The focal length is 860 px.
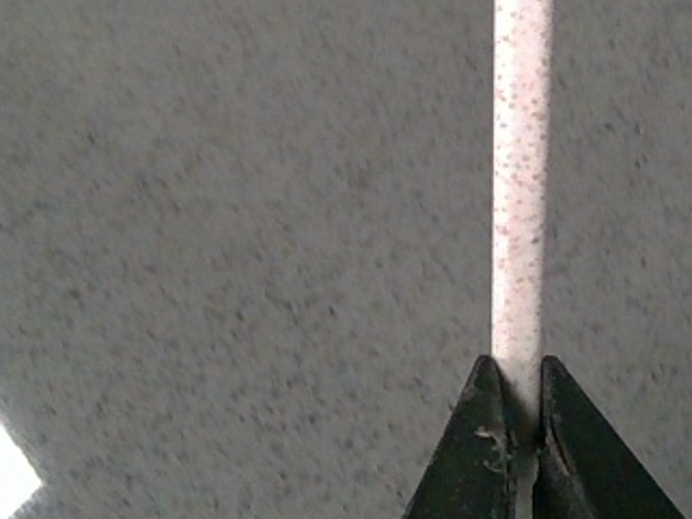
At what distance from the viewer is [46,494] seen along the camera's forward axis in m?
0.307

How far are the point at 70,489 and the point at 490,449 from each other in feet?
0.836

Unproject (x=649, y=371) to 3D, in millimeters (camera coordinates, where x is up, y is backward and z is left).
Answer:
(-36, -273, -98)

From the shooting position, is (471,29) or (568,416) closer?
(568,416)

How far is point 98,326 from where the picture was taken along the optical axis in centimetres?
33.9

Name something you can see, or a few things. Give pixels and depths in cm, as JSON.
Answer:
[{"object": "stick", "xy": [522, 26], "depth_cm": 7.7}]

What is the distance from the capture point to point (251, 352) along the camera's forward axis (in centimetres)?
31.5

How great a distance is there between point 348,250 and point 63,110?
0.173m

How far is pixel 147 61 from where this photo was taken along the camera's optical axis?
41.8 centimetres

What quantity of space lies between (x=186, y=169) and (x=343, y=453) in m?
0.150

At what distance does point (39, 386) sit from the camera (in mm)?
332

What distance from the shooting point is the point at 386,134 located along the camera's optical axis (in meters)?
0.354

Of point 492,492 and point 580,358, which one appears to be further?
point 580,358

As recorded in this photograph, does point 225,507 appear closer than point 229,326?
Yes

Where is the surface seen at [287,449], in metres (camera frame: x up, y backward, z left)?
(-0.062, -0.291, 0.018)

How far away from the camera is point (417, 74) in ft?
1.211

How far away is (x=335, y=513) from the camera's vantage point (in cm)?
27.5

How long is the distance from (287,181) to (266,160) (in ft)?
0.056
